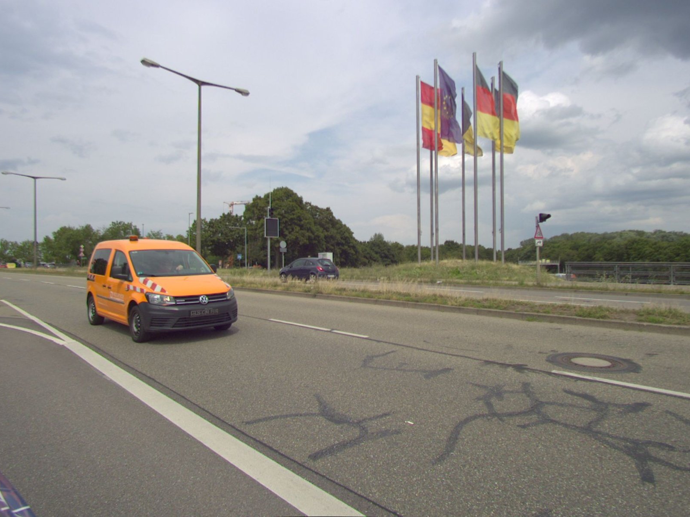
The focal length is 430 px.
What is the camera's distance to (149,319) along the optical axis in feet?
25.1

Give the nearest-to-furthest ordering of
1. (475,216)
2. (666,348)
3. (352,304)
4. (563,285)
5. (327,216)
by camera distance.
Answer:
1. (666,348)
2. (352,304)
3. (563,285)
4. (475,216)
5. (327,216)

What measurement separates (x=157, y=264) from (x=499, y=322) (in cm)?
772

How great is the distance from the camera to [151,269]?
31.9ft

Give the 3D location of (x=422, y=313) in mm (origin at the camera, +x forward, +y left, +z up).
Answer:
(10278, -1835, -1272)

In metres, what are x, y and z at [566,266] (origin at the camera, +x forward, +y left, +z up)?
(24.17, -12.13, -0.43)

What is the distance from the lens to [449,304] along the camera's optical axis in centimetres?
1044

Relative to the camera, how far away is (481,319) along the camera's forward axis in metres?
9.35

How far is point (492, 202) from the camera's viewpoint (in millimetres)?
44621

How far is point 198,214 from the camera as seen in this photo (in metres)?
21.1

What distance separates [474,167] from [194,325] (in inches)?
1383

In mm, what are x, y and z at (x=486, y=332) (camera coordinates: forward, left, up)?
(7839, -2526, -1288)

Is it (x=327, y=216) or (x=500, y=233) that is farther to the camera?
(x=327, y=216)

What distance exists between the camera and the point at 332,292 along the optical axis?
44.8ft

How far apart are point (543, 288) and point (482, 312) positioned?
42.3ft

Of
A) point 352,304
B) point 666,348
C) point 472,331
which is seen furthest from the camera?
point 352,304

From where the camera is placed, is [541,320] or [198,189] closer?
[541,320]

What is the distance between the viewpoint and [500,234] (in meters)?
41.1

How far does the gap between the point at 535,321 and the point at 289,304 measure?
677 cm

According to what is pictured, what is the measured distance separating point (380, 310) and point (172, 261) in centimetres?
518

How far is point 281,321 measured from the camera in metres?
9.52

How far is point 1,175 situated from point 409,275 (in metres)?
42.3

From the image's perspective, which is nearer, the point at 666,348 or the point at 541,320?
the point at 666,348
